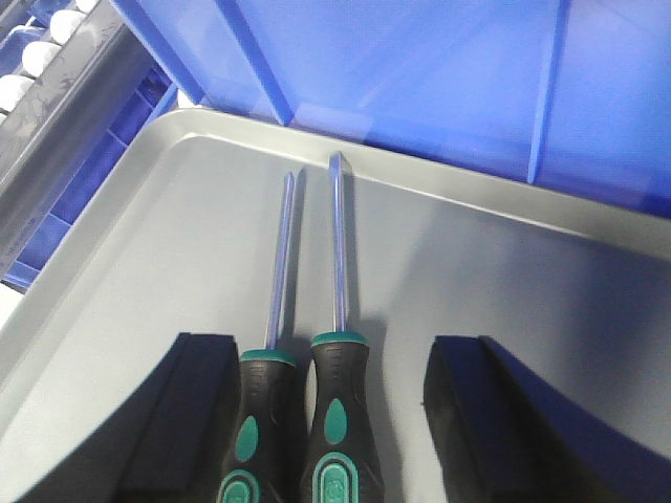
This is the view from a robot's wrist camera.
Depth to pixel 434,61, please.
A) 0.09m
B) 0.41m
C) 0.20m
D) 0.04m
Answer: C
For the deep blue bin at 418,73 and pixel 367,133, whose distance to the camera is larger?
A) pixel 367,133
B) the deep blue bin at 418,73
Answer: A
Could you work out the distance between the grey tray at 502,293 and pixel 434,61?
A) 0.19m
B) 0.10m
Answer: B
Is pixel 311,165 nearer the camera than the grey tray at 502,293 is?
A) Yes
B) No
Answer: B
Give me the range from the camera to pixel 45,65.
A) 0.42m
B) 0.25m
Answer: A
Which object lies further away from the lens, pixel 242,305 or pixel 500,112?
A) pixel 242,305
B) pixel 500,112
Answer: A
